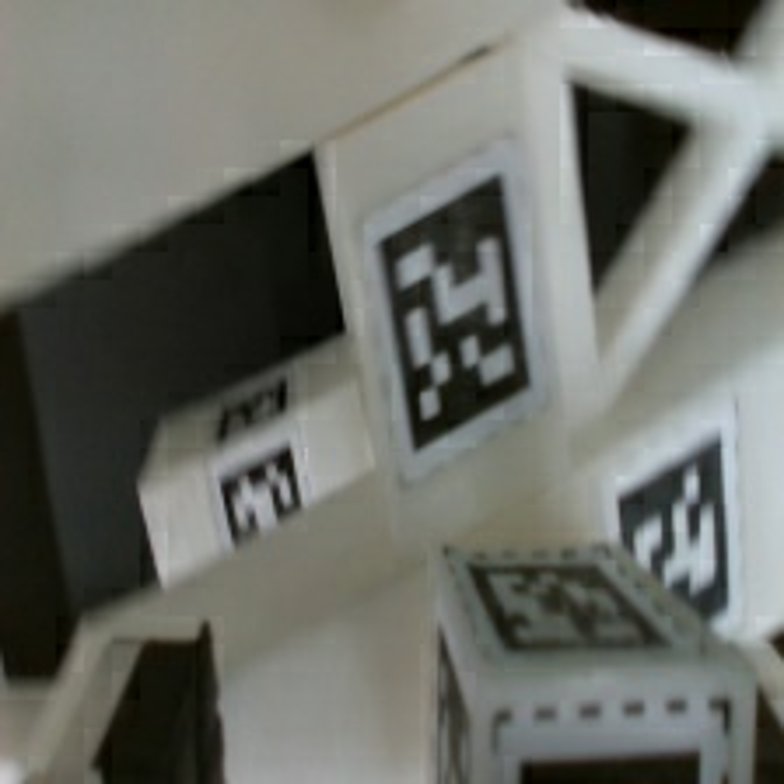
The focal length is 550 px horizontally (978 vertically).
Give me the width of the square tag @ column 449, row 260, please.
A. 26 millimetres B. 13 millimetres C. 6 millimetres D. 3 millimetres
A.
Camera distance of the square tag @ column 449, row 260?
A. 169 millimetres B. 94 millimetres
B.
